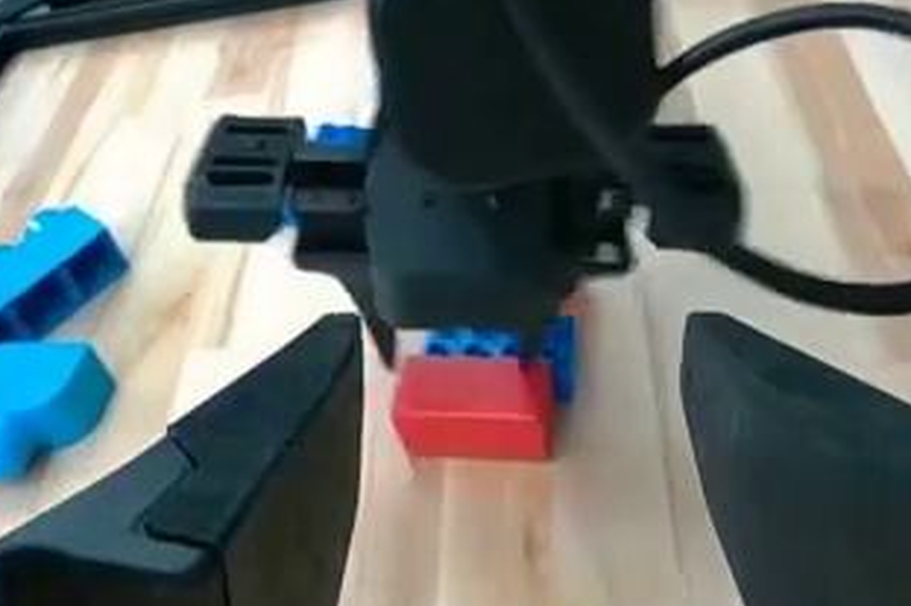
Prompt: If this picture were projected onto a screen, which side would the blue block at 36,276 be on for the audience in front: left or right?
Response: left

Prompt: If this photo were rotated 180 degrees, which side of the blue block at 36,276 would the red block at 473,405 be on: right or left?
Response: left

